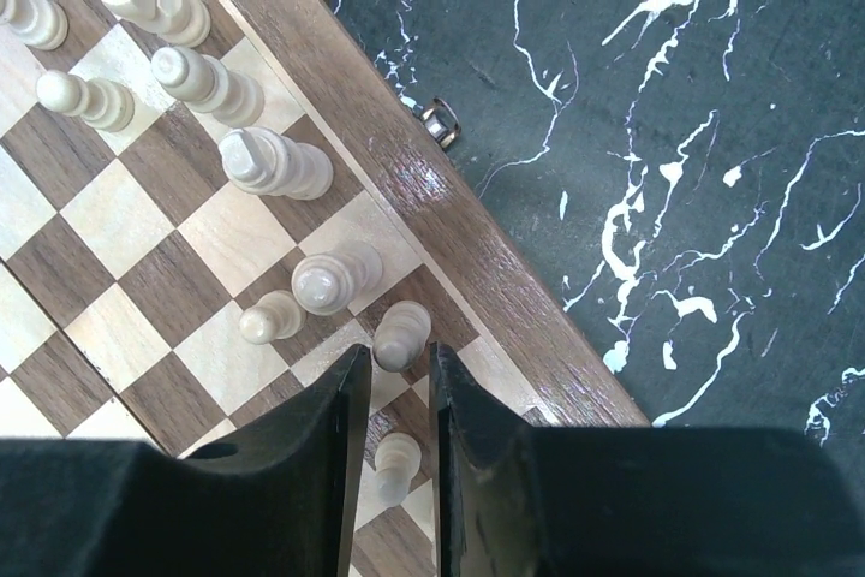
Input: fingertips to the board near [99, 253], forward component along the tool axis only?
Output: Looks like 1.8 inches.
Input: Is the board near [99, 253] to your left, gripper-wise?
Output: yes
